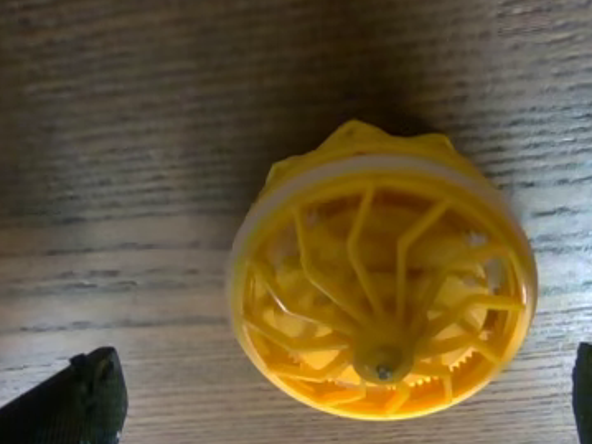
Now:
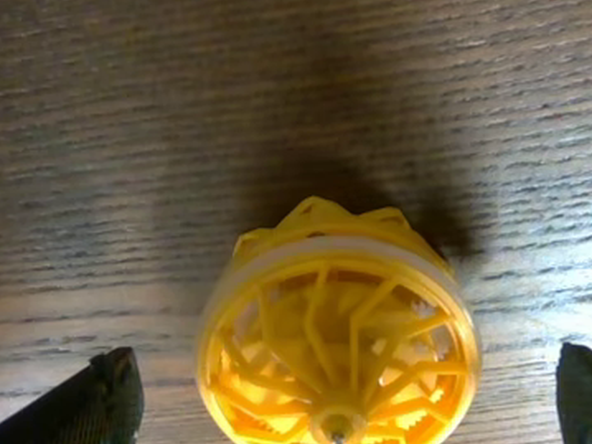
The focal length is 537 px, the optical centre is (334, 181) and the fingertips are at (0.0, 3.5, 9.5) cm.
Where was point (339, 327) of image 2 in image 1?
[385, 255]
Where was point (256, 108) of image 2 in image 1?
[293, 20]
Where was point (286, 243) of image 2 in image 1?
[326, 162]
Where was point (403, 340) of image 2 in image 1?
[453, 271]
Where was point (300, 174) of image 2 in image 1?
[341, 95]
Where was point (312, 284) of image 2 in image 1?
[355, 207]
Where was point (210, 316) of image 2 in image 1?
[243, 241]
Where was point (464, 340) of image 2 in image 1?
[518, 273]
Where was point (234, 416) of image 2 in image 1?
[268, 351]
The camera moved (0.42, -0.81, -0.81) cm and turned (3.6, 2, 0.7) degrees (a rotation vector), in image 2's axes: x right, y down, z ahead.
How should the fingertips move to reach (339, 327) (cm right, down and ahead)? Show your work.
Match in image 1: (385, 255)
Lens distortion: small
Without the rotation = (385, 255) rotated by (-3.6, -2, -0.7) degrees = (368, 289)
Parallax in y = 289 - 327 = -38 px
Pixels from centre = 289 - 181 = 108 px
Depth = (focal length × move down - pixels from centre × move ahead) / parallax = (537 × (-0.81) - 108 × (-0.81)) / (-38) = (-434.97 - (-87.48)) / (-38) = -347.49 / (-38) = 9.1 cm
Right of the camera = (x - centre x) × depth / focal length = (339 - 334) × 9.1 / 537 = 0.1 cm
Down from the camera = (y - centre y) × depth / focal length = (327 - 181) × 9.1 / 537 = 2.5 cm
From the fingertips = (right, down, depth) - fingertips = (0.1, 2.5, 9.1) - (0.0, 3.5, 9.5) = (0.1, -1.0, -0.4) cm
Between the fingers? maybe
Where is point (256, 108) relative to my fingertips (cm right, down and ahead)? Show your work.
Match in image 1: (293, 20)
Lens distortion: small
Without the rotation = (293, 20) rotated by (-3.6, -2, -0.7) degrees = (273, 56)
Parallax in y = 56 - 108 = -52 px
Pixels from centre = 56 - 181 = -125 px
Depth = (focal length × move down - pixels from centre × move ahead) / parallax = (537 × (-0.81) - (-125) × (-0.81)) / (-52) = (-434.97 - 101.25) / (-52) = -536.22 / (-52) = 10.3 cm
Right of the camera = (x - centre x) × depth / focal length = (256 - 334) × 10.3 / 537 = -1.5 cm
Down from the camera = (y - centre y) × depth / focal length = (108 - 181) × 10.3 / 537 = -1.4 cm
From the fingertips = (right, down, depth) - fingertips = (-1.5, -1.4, 10.3) - (0.0, 3.5, 9.5) = (-1.5, -4.9, 0.8) cm
Between the fingers? no
